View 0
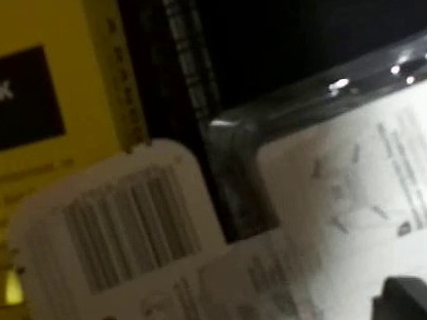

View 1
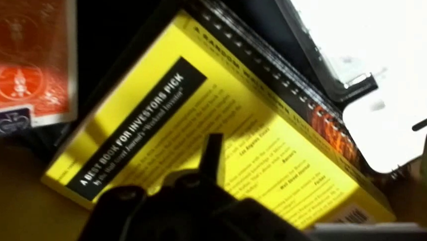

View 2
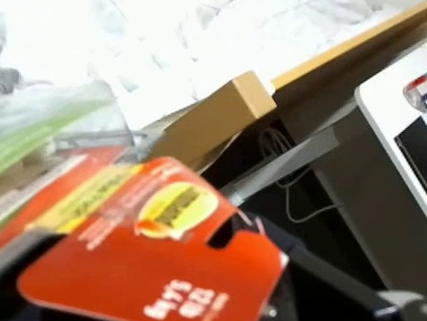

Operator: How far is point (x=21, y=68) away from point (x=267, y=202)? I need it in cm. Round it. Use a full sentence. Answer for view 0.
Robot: Measured point to point, point (x=21, y=68) and point (x=267, y=202) are 6 centimetres apart.
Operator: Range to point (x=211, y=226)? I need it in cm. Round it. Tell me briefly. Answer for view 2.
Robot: The camera depth at point (x=211, y=226) is 15 centimetres.
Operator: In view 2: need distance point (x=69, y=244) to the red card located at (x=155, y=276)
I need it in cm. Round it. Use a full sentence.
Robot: Point (x=69, y=244) and the red card located at (x=155, y=276) sit about 2 centimetres from each other.
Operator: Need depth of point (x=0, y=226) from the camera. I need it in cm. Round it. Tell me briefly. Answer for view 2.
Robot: Point (x=0, y=226) sits 14 centimetres from the camera.
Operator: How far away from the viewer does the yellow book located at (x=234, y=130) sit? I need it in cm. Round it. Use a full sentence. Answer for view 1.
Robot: Looking through the camera, the yellow book located at (x=234, y=130) is about 22 centimetres away.
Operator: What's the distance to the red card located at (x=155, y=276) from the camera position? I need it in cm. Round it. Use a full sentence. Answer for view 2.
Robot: Seen from the camera, the red card located at (x=155, y=276) lies at a depth of 13 centimetres.
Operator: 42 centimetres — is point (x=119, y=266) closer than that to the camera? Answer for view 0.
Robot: yes
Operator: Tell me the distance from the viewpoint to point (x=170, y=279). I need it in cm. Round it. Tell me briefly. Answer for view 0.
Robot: The camera is separated from point (x=170, y=279) by 17 centimetres.
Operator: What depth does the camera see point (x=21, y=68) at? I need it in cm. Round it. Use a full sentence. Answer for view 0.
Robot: The estimated depth of point (x=21, y=68) from the camera is 16 centimetres.
